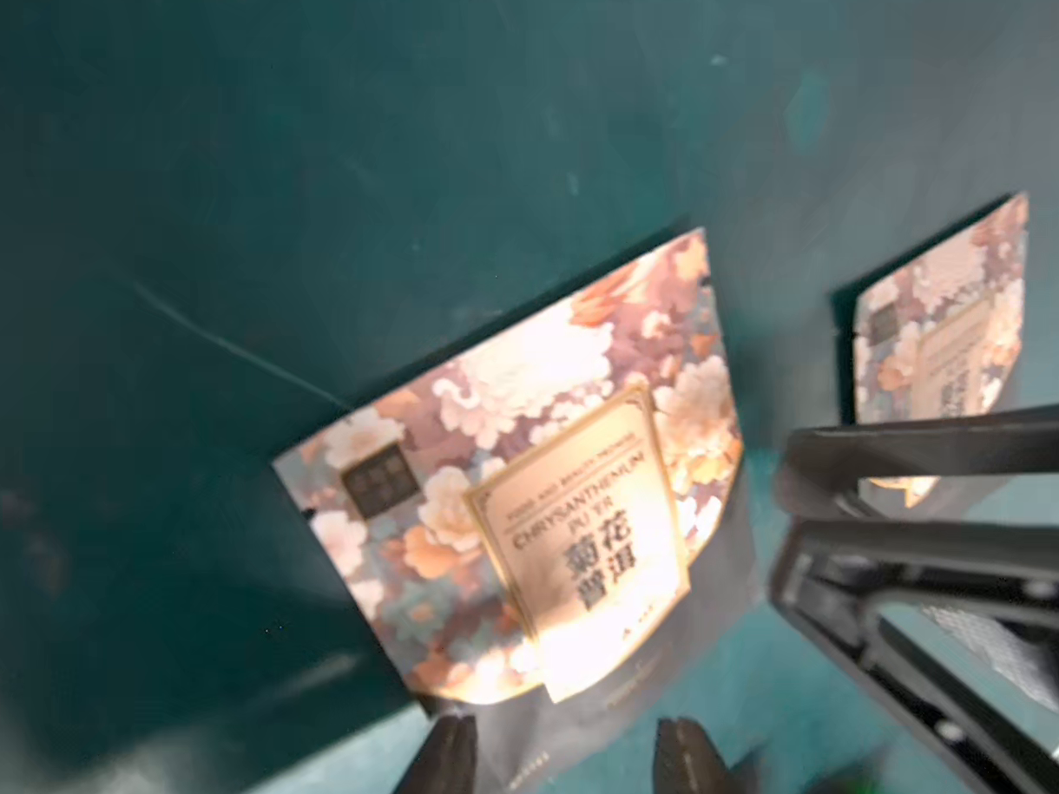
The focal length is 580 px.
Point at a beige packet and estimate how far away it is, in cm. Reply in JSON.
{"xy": [529, 506], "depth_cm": 10.3}
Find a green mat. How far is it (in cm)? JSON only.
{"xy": [107, 280], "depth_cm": 6.6}
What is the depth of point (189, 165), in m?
0.068
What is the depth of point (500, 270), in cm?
9.0
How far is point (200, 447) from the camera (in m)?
0.075
